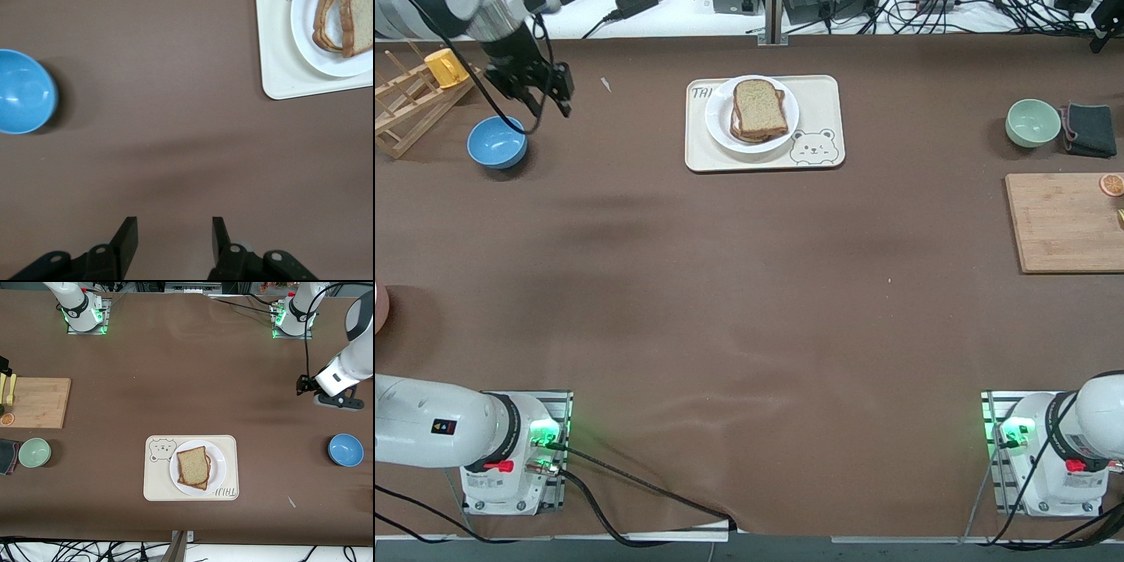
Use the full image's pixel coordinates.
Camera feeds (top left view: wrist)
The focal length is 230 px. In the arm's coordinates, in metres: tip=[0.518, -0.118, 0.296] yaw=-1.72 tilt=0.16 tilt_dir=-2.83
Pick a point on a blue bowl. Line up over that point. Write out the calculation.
Blue bowl: at (23, 91)
Where the gripper would land: (172, 139)
Error right in the image ≈ -0.268 m
Error up in the image ≈ 0.099 m
Image right, in the arm's axes = (cos(yaw), sin(yaw)) = (cos(-1.72), sin(-1.72)) = (-0.149, -0.989)
Image up, in the arm's axes = (-sin(yaw), cos(yaw)) = (0.989, -0.149)
Move = error right × image right + error up × image up = -0.268 × (-0.149, -0.989) + 0.099 × (0.989, -0.149) = (0.138, 0.250) m
New position = tip + move = (0.518, -0.118) + (0.138, 0.250) = (0.656, 0.132) m
Distance to move = √(0.138² + 0.250²) = 0.286 m
Lined up before moving (within 0.02 m)? 0.286 ≥ 0.02, so no
